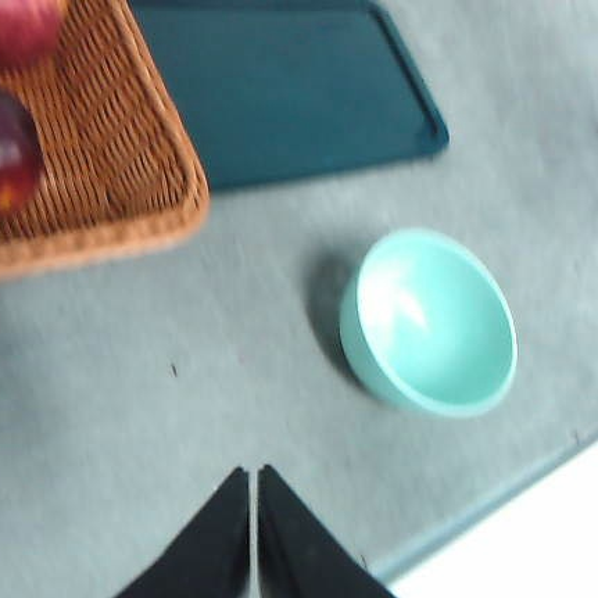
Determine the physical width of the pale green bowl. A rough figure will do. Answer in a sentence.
My estimate is 12cm.
